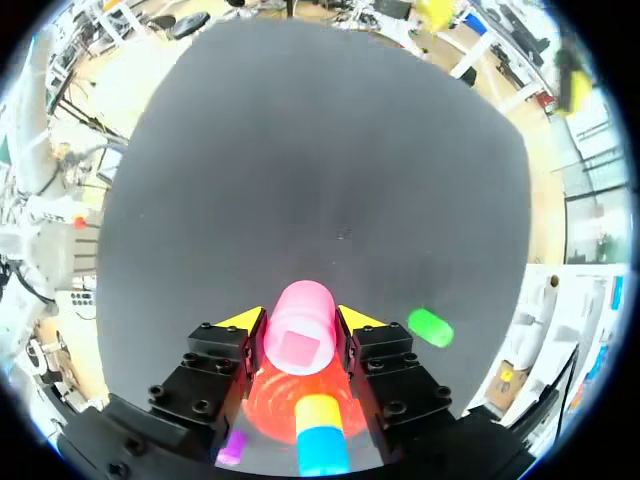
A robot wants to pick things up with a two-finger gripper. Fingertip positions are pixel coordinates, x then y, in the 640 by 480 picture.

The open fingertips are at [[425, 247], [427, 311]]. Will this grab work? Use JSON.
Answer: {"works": false, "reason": "misses"}

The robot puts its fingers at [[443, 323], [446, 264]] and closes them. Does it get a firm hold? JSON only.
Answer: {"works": false, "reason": "finger_hits_object"}

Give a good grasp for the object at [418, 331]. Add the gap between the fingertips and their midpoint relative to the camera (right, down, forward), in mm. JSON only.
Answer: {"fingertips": [[415, 343], [440, 307]], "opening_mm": 48, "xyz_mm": [128, 98, 182]}

